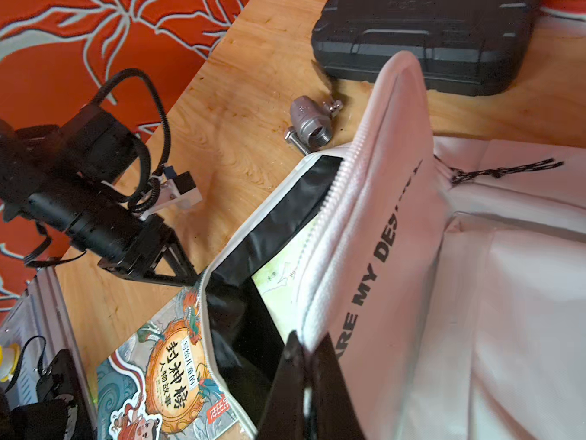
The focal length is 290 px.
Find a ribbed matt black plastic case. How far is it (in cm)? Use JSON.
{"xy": [452, 8], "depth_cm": 31.1}
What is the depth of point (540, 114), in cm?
29.9
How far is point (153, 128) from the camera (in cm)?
65.2
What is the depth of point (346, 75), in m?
0.41
